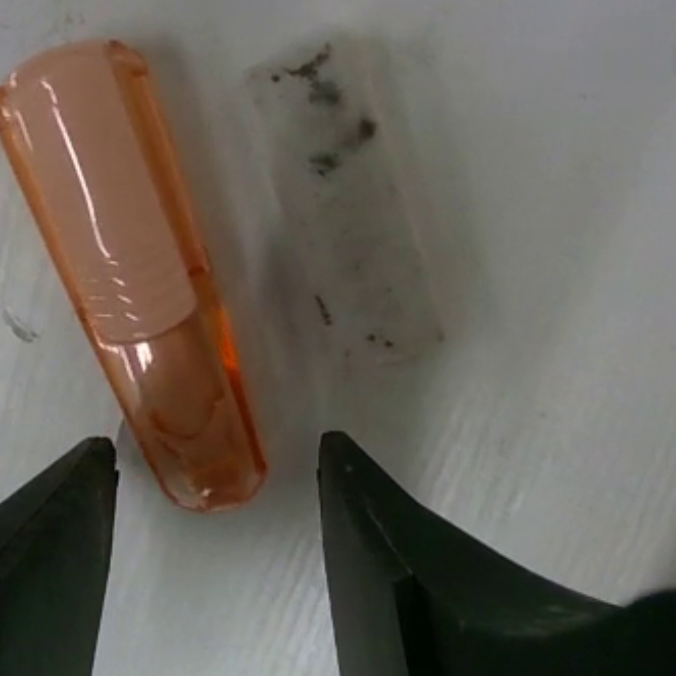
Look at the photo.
**Question:** Looking at this picture, how long is the orange tube seen at column 123, row 272? Use centimeters.
**Answer:** Measured end to end, the orange tube seen at column 123, row 272 is approximately 8.3 cm.

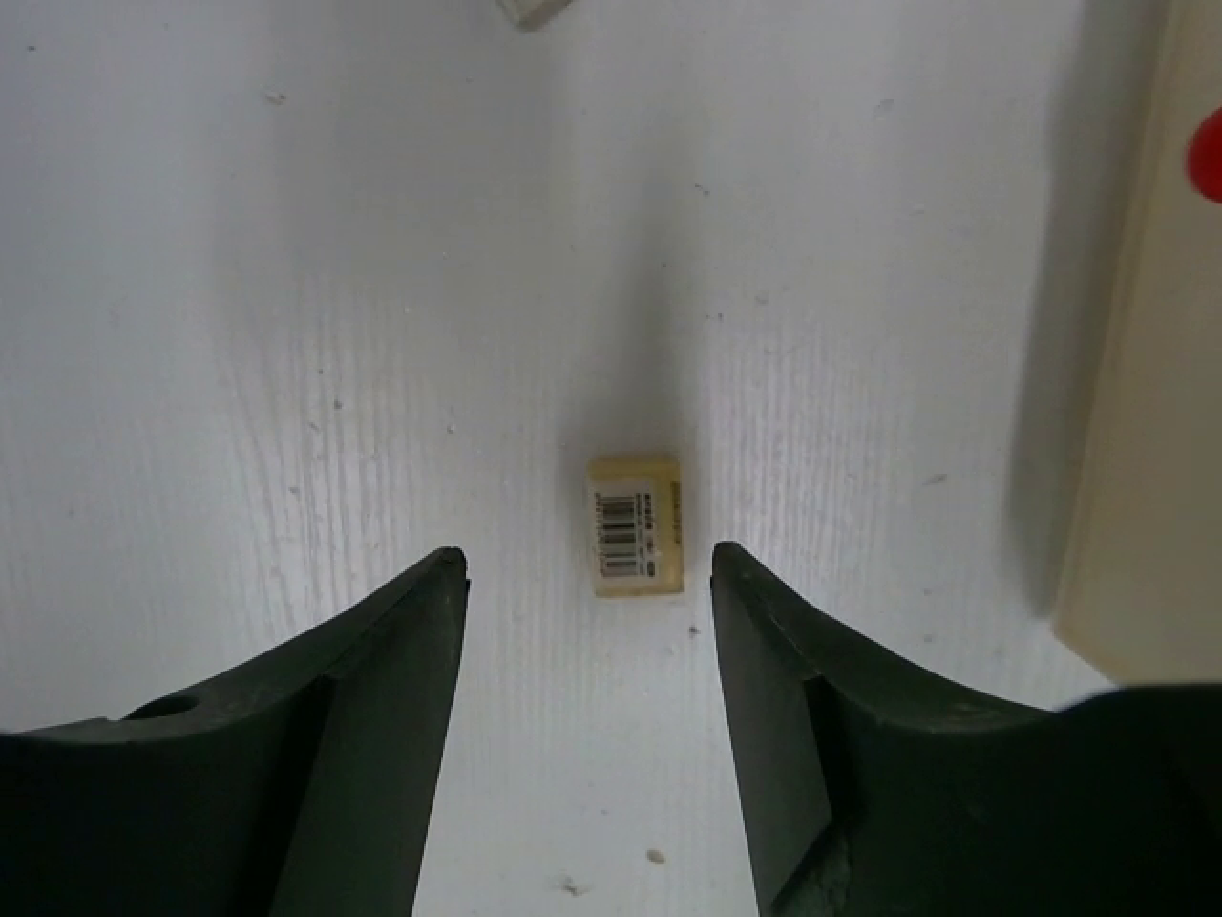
**Question:** Looking at this picture, how long is the barcoded block seen at column 634, row 526? Use centimeters.
**Answer:** Measured end to end, the barcoded block seen at column 634, row 526 is approximately 3.3 cm.

